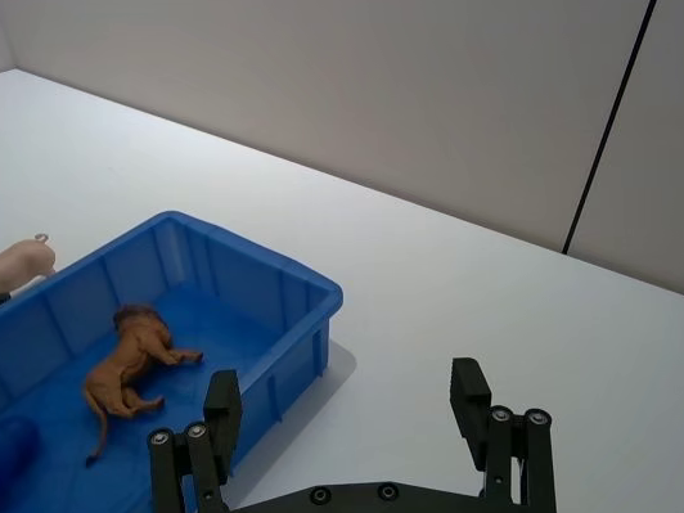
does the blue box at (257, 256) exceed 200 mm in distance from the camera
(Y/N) Y
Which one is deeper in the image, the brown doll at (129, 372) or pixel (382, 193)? pixel (382, 193)
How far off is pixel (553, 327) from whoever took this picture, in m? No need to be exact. 0.41 m
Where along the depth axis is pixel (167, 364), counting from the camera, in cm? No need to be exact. 37 cm
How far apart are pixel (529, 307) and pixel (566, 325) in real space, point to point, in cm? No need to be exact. 3 cm
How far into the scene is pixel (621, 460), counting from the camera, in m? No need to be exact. 0.32 m
